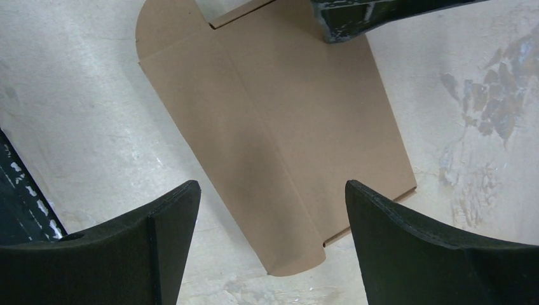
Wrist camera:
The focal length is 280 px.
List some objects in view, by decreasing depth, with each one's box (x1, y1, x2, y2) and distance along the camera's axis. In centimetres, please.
black plastic part: [0, 131, 67, 245], 21.1 cm
brown cardboard box: [136, 0, 416, 276], 18.9 cm

